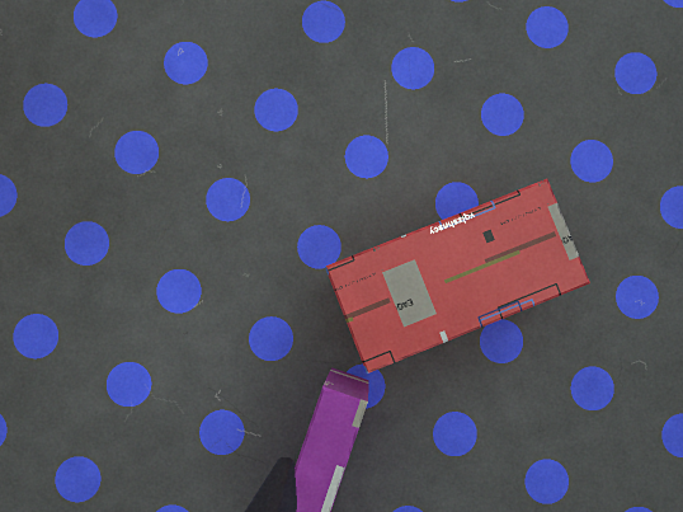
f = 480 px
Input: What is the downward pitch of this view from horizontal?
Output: 85 degrees.
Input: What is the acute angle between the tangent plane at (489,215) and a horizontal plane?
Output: 0 degrees.
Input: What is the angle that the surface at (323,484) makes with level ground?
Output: 0 degrees.
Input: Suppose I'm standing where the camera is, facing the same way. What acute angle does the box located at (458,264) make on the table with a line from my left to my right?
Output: 21 degrees.
